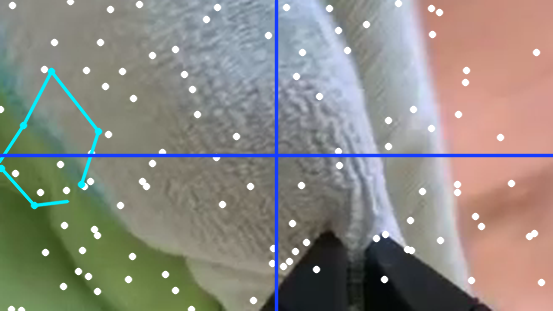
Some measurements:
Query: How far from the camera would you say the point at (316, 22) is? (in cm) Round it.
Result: about 12 cm
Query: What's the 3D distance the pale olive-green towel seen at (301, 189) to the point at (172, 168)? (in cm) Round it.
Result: about 3 cm
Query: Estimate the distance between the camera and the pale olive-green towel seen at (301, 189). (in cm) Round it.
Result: about 11 cm
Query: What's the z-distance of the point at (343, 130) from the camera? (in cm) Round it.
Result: about 11 cm
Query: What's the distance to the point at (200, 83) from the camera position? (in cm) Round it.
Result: about 12 cm
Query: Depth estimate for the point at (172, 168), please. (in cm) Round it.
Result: about 12 cm
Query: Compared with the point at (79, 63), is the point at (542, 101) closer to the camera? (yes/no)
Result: no
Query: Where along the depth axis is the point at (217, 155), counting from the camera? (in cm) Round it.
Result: about 12 cm
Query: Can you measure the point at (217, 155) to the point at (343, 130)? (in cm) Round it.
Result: about 3 cm
